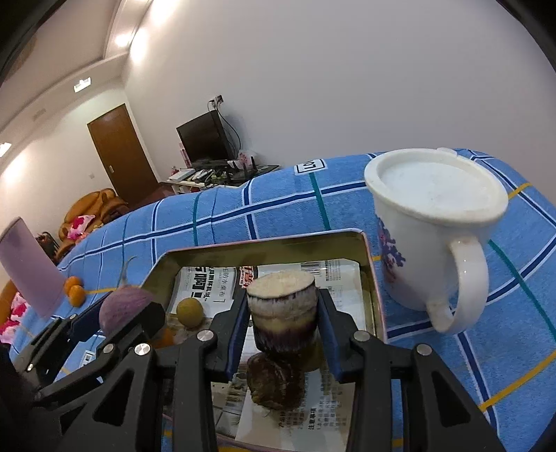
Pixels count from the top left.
| 3D dist pixel column 396, row 365 to pixel column 281, row 296 | 59 mm |
| front-most of pixel column 288, row 156, pixel column 316, row 163 | pixel column 316, row 163 |
| line length pixel column 402, row 88 to pixel column 283, row 164 | 973 mm |
| pixel column 402, row 88 distance from viewpoint | 691 mm |
| depth of pixel column 101, row 305 | 94 mm |
| depth at pixel column 283, row 164 | 1501 mm |
